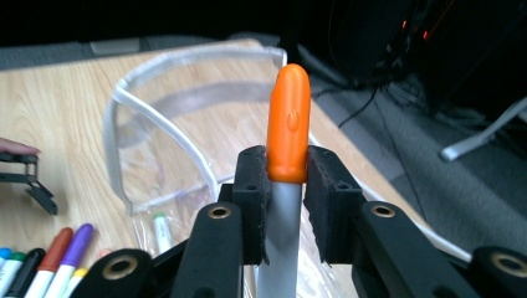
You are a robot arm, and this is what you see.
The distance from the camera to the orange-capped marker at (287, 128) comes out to eleven centimetres.
